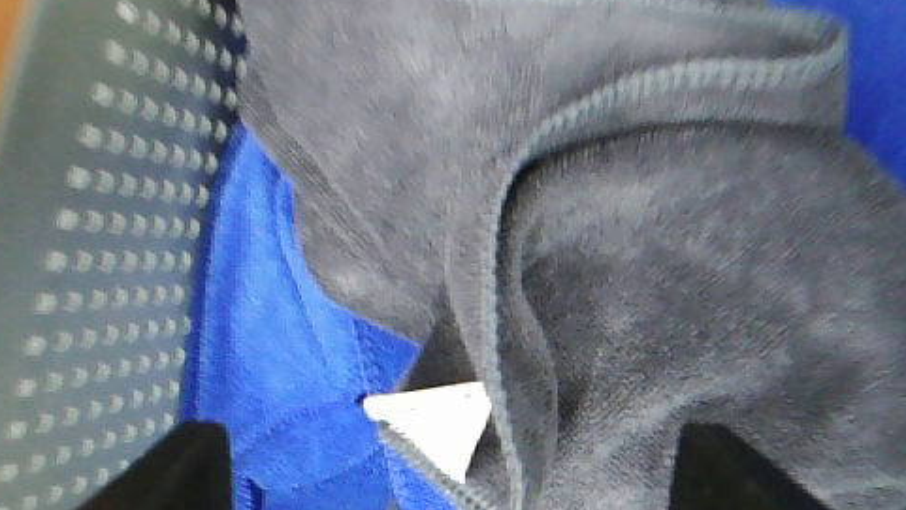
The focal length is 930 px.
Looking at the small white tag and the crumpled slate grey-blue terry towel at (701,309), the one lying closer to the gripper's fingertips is the small white tag.
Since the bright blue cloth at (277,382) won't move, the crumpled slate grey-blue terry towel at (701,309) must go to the left in the image to meet it.
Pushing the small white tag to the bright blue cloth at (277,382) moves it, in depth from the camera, farther
